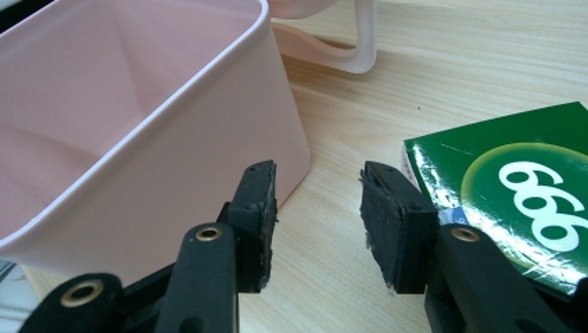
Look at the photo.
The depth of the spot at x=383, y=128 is 24.3 centimetres.
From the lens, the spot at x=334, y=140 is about 24.9 centimetres away.
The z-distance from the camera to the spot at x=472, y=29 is 28.2 centimetres.
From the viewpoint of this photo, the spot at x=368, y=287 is 18.0 centimetres away.
